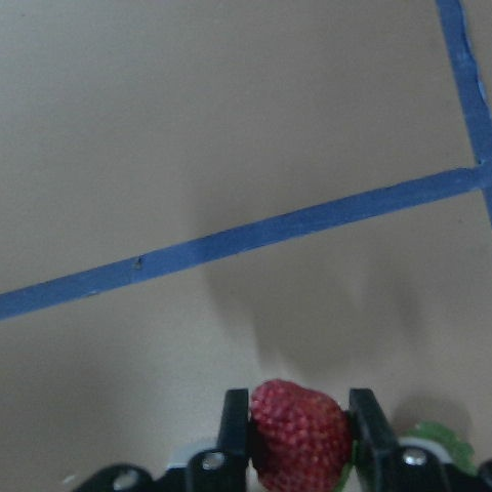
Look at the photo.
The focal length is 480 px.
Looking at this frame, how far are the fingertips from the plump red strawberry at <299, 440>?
The gap is 0.018m.
